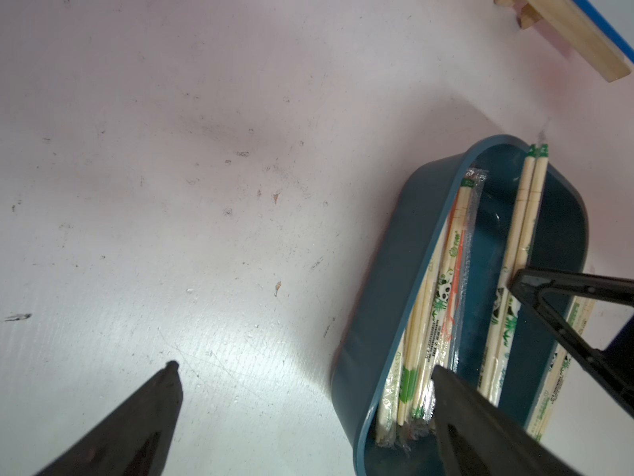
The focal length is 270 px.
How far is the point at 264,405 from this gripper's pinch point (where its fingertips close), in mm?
136

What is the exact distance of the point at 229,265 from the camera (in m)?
0.181

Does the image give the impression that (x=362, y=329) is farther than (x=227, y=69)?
Yes

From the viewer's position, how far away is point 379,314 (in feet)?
0.622

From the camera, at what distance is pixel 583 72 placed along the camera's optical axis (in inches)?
11.97

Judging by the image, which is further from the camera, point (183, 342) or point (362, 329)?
point (362, 329)

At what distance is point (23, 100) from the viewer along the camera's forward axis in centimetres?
12.9

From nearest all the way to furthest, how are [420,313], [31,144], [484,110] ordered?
1. [31,144]
2. [420,313]
3. [484,110]

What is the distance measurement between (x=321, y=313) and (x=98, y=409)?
0.517 ft

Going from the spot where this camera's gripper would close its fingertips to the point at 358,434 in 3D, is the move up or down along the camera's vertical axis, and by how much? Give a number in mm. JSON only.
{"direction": "down", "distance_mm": 62}

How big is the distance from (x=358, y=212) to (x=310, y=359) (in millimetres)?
117

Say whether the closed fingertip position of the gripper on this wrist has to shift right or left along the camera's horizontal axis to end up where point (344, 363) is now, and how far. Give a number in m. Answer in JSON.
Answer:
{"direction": "right", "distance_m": 0.026}

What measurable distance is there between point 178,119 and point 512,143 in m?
0.218

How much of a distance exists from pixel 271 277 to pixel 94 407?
133 mm

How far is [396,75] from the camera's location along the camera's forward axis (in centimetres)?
21.3

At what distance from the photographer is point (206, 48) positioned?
0.523 ft

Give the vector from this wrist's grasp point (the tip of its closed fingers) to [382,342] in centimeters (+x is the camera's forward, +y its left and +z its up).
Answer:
(7.9, -4.7, -1.3)

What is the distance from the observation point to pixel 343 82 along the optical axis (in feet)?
0.645

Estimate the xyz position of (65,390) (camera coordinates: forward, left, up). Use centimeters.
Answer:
(15.3, 15.2, -8.6)

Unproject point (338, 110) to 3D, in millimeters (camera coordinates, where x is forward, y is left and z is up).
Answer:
(198, -15, 88)

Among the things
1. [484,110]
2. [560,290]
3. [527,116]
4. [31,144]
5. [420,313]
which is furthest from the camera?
[527,116]

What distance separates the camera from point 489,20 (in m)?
0.243

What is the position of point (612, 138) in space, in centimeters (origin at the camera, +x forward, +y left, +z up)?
(34.3, -35.8, 11.3)

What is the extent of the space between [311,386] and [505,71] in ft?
1.048

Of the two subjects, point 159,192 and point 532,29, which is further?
point 532,29

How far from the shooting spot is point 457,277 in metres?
0.242

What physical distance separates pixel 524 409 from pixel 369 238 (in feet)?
0.613
